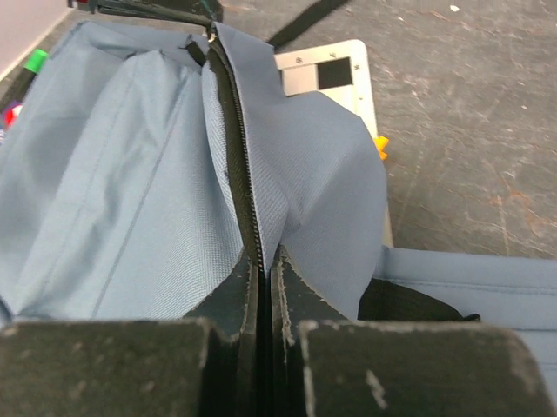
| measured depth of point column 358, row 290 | 18.8 cm |
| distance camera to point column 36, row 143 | 34.0 cm |
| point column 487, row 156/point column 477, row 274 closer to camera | point column 477, row 274 |
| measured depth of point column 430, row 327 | 3.4 cm |
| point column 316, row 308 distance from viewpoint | 8.4 cm |
